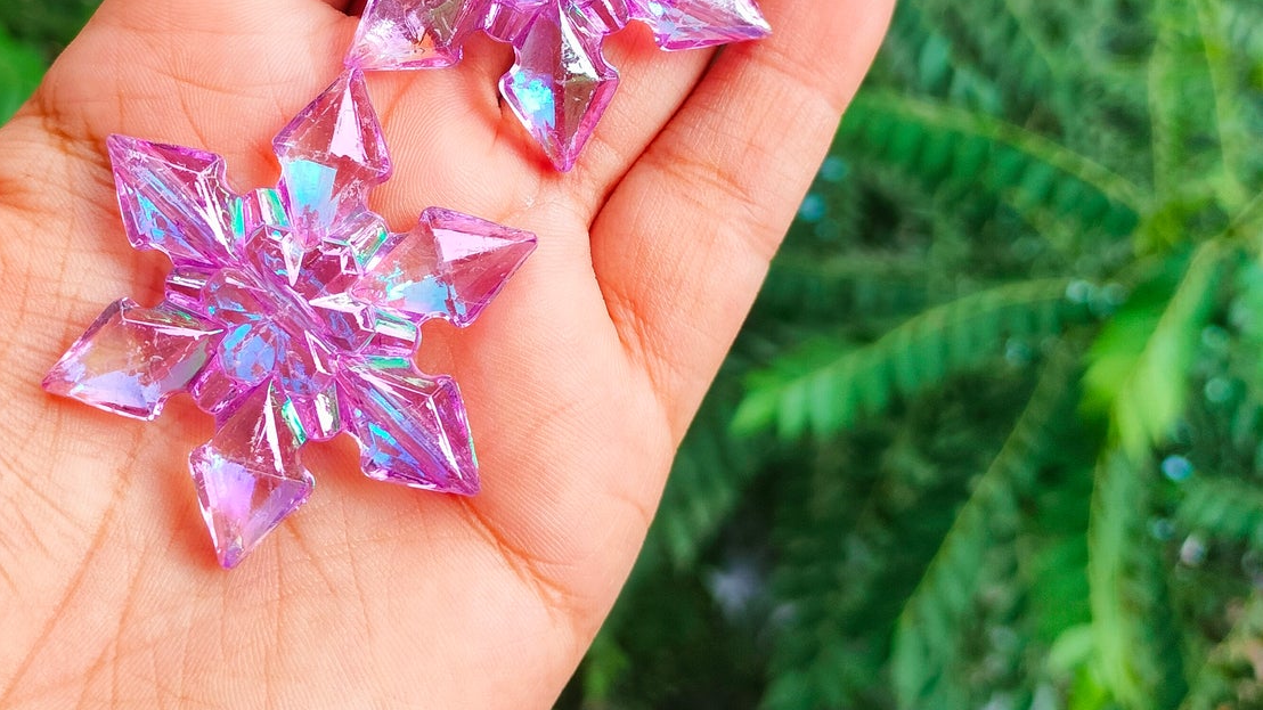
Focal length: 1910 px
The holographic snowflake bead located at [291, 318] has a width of 0.050 meters.
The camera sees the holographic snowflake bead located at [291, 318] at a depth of 0.195 meters.
